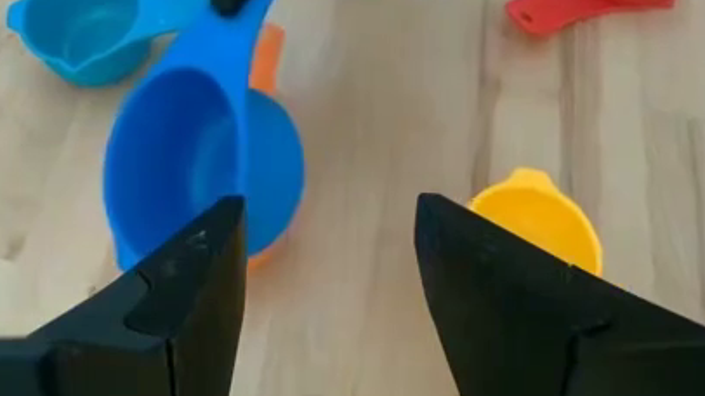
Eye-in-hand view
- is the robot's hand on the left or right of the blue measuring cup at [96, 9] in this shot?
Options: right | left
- right
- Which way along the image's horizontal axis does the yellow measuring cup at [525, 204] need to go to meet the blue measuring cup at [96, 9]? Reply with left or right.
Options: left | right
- left
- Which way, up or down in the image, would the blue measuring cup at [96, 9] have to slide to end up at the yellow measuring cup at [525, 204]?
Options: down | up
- down
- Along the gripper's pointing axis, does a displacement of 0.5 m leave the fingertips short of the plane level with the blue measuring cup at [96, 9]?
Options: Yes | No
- No
